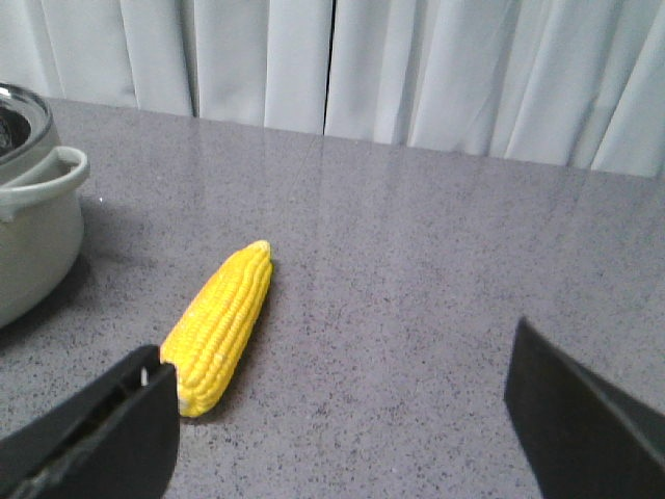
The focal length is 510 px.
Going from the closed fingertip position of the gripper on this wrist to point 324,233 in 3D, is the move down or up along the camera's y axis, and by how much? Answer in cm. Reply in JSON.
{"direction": "up", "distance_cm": 3.6}

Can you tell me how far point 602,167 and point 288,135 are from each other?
45.0cm

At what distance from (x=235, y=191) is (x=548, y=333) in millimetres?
359

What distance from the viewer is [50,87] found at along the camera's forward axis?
0.786m

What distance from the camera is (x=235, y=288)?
382 millimetres

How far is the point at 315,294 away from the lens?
45.2 cm

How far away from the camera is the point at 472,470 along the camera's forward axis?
12.83 inches

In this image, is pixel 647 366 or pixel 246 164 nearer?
pixel 647 366

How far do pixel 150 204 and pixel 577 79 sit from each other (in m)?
0.556

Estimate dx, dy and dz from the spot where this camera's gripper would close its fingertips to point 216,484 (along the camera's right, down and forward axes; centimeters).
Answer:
(-6.9, 11.3, 18.7)

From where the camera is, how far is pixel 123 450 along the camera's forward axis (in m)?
0.092

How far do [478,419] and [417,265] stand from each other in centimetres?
17.6

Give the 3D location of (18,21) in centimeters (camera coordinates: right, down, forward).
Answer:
(-44.6, -31.0, 73.9)

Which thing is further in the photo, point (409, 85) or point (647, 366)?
point (409, 85)

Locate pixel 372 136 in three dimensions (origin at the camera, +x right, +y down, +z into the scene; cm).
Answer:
(6.4, -14.9, 75.7)

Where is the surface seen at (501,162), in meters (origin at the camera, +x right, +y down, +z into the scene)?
(0.244, -0.106, 0.728)

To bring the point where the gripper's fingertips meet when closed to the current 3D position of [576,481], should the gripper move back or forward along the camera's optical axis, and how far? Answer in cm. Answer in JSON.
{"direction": "back", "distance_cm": 2.9}

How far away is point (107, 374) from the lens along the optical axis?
9.8 cm

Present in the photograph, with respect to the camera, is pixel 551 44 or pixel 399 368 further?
pixel 551 44

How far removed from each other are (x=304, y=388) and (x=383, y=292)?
0.131 metres

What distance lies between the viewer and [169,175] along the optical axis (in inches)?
24.10

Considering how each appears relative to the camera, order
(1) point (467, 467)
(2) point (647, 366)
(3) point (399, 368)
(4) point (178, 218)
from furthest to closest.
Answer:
(4) point (178, 218) → (2) point (647, 366) → (3) point (399, 368) → (1) point (467, 467)

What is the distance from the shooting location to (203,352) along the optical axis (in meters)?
0.328

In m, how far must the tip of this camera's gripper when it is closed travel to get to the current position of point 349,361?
0.282

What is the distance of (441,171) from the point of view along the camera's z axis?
2.263ft

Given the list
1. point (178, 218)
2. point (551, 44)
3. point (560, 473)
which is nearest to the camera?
point (560, 473)

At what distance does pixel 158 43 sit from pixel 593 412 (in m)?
0.760
